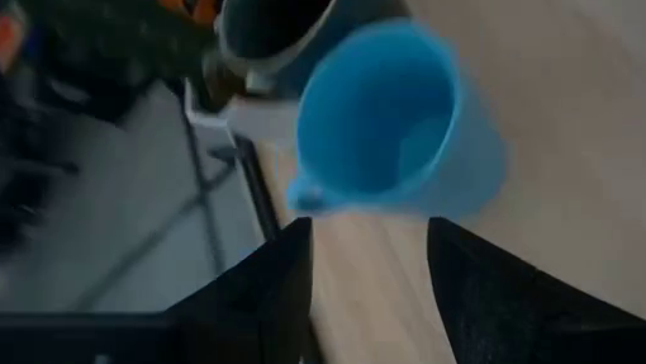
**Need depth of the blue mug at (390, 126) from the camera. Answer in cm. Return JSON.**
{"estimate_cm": 25}

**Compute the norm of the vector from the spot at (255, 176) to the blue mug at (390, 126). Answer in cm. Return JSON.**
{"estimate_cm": 36}

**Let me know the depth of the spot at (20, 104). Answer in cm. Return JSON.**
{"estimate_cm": 343}

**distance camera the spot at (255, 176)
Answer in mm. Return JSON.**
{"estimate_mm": 591}

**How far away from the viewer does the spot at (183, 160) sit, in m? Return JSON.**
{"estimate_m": 2.44}

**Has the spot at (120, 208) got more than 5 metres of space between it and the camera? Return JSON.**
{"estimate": false}

